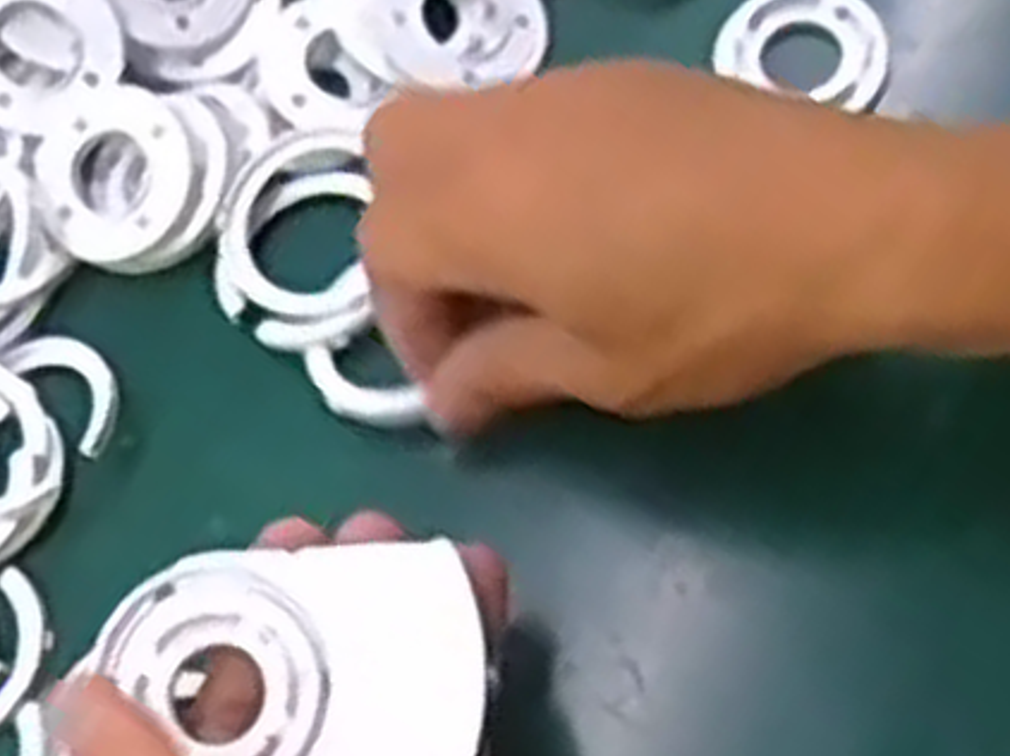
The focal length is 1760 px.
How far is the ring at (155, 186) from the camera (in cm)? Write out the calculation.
Edges: (117, 85), (117, 270)
Physical size ≈ 4.7 cm
Size in pixels = 270 − 85 = 185 px
Distance = focal length × physical size / size in pixels = 1760 × 4.7 / 185 = 44.7 cm
